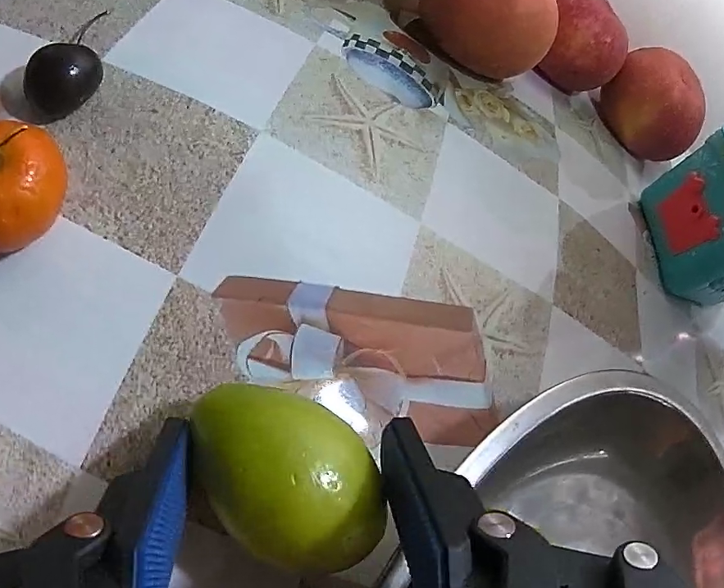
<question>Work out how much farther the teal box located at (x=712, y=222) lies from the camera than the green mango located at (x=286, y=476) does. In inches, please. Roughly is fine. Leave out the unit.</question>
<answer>5</answer>
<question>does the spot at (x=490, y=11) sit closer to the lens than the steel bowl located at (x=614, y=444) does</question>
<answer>no</answer>
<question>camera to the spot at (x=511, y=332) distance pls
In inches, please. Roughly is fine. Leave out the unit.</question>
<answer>7</answer>
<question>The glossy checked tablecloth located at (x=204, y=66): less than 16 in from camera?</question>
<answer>yes</answer>
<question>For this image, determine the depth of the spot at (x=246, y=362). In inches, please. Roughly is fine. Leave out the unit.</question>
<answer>5</answer>
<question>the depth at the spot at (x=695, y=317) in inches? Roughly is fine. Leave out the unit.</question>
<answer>11</answer>
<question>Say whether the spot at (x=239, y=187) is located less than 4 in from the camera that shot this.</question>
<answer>no</answer>
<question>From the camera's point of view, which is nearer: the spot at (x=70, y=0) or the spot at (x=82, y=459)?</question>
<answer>spot at (x=82, y=459)</answer>
